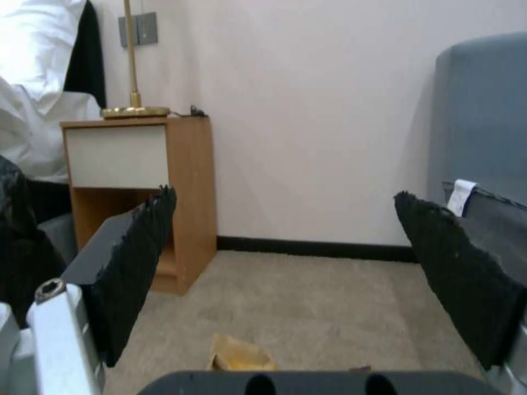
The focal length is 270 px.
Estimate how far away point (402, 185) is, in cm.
99.7
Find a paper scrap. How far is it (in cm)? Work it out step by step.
Location: (239, 354)
Endpoints: (211, 351), (270, 355)
Span in pixels = √((270 - 211)² + (355 - 351)²) = 59 px
True span ≈ 13.7 cm
Distance = focal length × true span / span in pixels = 270 × 13.7 / 59 = 62.7 cm
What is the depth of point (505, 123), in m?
0.742
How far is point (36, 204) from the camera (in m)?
0.891
